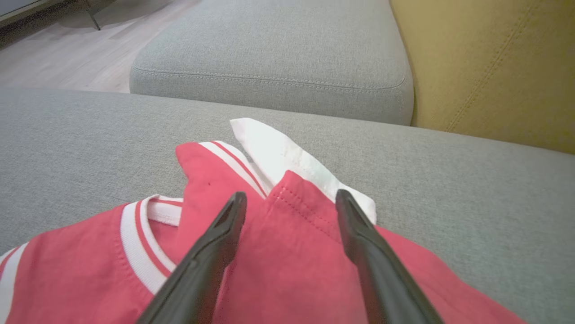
front-most of pixel column 383, row 161, the yellow back cushion at column 494, row 67 ... pixel column 383, row 161
less depth (pixel column 397, row 70 vs pixel column 474, row 33) ... pixel column 474, row 33
pixel column 469, row 279 range from camera ... 13 centimetres
point-to-point distance pixel column 463, row 233–the yellow back cushion at column 494, row 67 ... 25 centimetres
